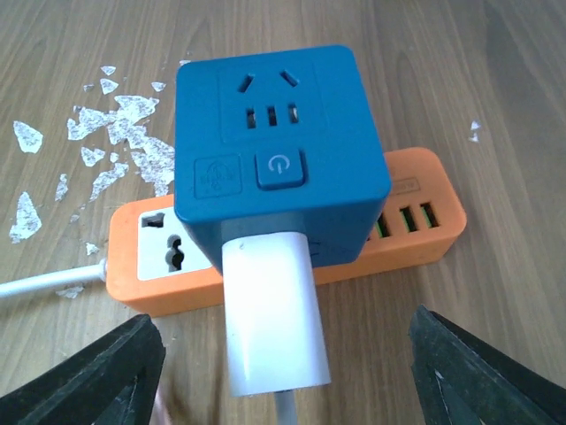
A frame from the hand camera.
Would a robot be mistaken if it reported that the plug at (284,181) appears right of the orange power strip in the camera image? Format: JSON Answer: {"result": "yes"}
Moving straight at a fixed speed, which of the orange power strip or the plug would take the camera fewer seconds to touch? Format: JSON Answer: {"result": "the plug"}
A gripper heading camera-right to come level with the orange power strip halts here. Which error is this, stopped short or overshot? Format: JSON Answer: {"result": "stopped short"}
